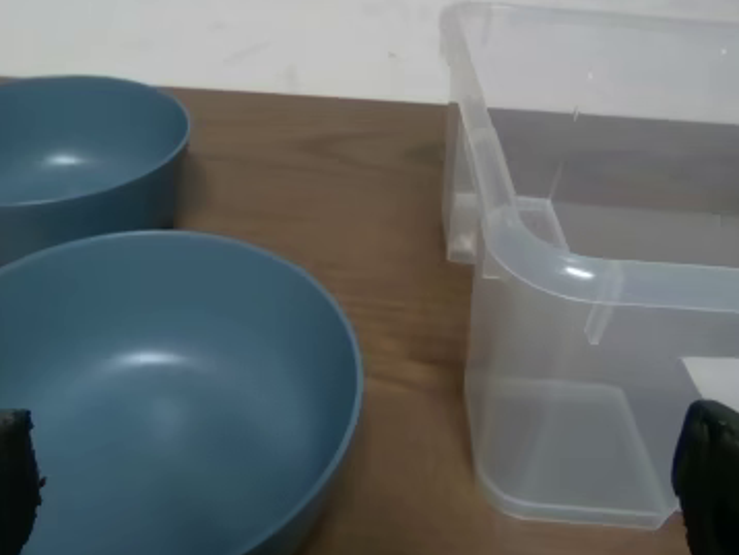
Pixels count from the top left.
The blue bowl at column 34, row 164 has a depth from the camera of 0.462 m.
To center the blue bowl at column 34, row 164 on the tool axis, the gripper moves 0.215 m to the left and 0.107 m down.
